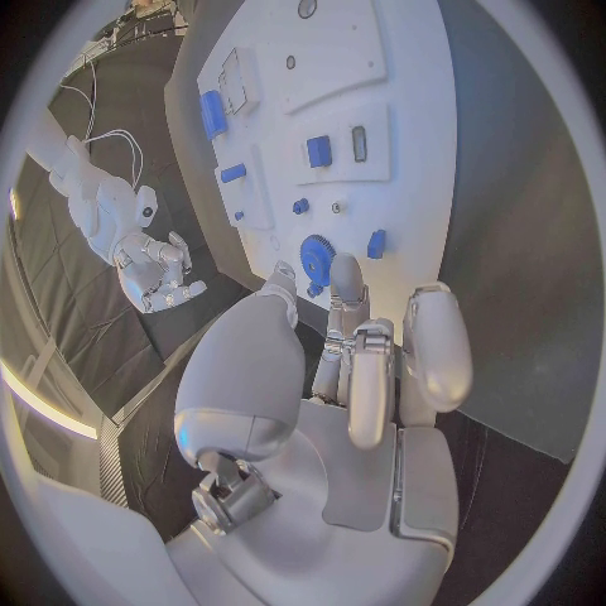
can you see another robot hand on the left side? Yes, there's another robot hand on the left.
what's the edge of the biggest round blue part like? Toothed all around
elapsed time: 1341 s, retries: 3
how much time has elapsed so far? 1341 s have elapsed.
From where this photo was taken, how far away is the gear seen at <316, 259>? 0.211 m
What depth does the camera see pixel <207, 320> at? 1.296 m
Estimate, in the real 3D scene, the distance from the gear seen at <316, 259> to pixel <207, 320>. 1.378 m
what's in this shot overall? A silver-grey robot hand reaches toward a white table with blue parts and white fixtures on it, with another robot hand off to the left.
